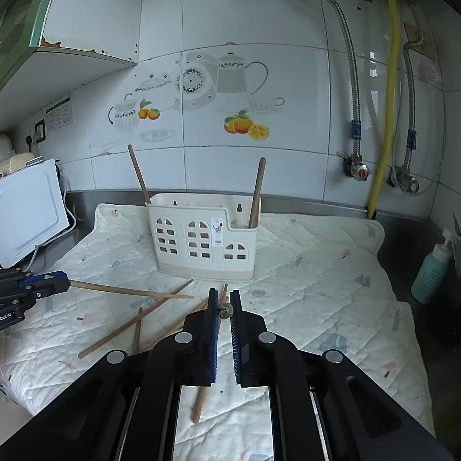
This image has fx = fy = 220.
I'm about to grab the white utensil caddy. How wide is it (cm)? Measured across, the white utensil caddy comes to 18.8 centimeters.
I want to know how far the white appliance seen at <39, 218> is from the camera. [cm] The range from the camera to the white appliance seen at <39, 218> is 48.9 centimeters.
